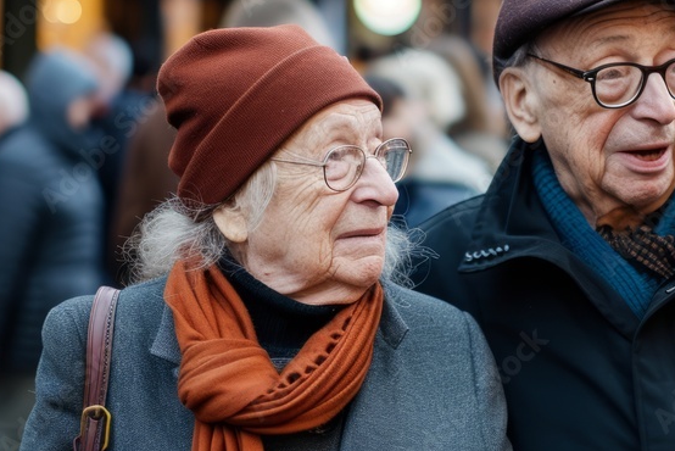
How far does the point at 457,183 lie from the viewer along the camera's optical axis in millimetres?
5540

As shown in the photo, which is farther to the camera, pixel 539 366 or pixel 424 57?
pixel 424 57

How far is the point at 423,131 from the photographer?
221 inches

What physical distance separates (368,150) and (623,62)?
1.64ft

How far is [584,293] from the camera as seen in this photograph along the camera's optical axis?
2.58 meters

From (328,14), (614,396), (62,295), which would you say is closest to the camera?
(614,396)

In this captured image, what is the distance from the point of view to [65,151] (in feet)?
21.7

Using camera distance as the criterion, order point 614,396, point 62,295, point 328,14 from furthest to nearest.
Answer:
point 328,14 → point 62,295 → point 614,396

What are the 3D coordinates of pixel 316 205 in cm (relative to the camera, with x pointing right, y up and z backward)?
(-4, 4, -253)

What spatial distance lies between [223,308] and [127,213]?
11.2 feet

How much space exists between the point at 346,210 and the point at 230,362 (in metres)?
0.35

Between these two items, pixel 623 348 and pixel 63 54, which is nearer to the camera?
pixel 623 348

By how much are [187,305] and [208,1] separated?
52.4ft

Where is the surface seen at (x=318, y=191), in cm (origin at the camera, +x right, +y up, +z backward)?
(-3, 6, -252)

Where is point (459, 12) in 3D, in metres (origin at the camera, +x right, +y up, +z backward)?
(2.46, 4.27, -28.06)

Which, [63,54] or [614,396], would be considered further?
[63,54]

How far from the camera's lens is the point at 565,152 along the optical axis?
8.85ft

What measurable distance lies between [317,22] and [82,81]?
1.59 metres

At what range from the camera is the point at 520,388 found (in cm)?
264

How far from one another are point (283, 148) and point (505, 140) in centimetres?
695

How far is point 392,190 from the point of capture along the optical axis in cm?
256

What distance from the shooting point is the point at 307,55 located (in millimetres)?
2535

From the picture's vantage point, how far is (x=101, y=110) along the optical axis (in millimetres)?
9685
